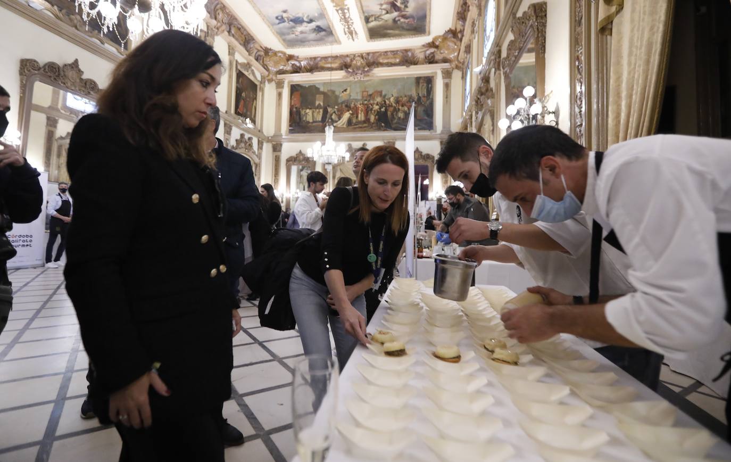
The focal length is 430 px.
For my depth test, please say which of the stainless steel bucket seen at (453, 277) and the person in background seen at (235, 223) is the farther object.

person in background

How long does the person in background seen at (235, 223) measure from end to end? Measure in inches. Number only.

61.7

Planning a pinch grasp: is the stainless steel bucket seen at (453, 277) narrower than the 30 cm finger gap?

Yes.

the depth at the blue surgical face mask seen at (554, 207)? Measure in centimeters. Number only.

116.0

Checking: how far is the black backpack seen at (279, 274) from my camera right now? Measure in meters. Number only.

1.730

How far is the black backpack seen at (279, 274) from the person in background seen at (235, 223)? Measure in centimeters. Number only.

41.9

